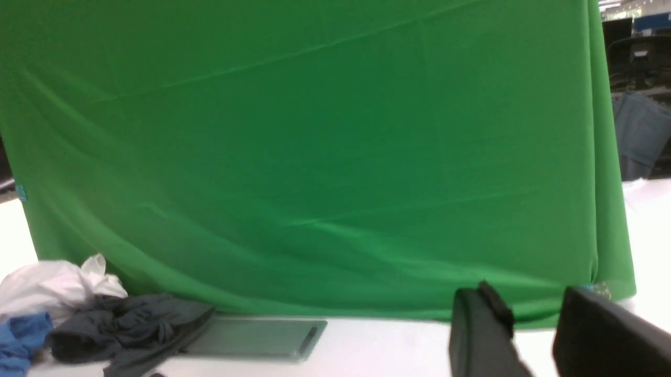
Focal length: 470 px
Is the spot at (508, 62) farther from the camera than the spot at (206, 350)? Format: JSON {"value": false}
Is the spot at (561, 278) in front of the spot at (158, 61), as seen from the camera? Format: JSON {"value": true}
Say the depth of the spot at (277, 290). Report lengths in centimeters. Format: JSON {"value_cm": 82.8}
What's the distance between the spot at (315, 186) and the spot at (158, 61) in centimeters? Format: JSON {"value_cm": 33.4}
Distance of the spot at (315, 186) from the lens in centimeters? Format: JSON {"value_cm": 75.4}
The spot at (301, 339) is how far from the camera in centimeters? Format: JSON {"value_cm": 74.5}
I'd like to know the distance between the spot at (277, 290) and the spot at (301, 339). Report lengths in centimeters. Format: JSON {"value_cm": 11.4}
